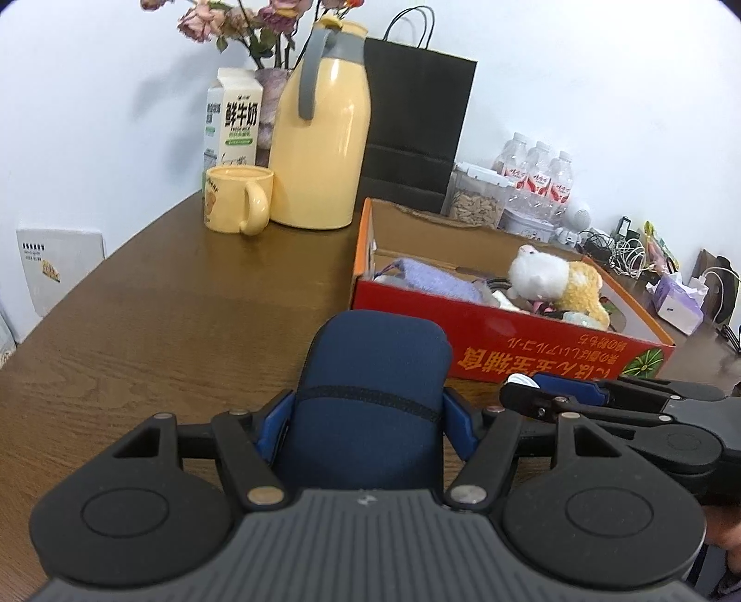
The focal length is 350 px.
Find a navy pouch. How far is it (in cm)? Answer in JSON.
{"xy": [366, 421], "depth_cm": 11.4}
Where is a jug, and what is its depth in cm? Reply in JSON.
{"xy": [323, 118], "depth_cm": 40.7}
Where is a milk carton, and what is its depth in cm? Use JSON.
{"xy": [235, 95], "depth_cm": 43.9}
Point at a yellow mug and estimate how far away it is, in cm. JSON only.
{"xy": [237, 193], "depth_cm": 40.2}
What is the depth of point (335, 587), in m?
0.04
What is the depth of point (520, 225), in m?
0.63
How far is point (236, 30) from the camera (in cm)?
39.7
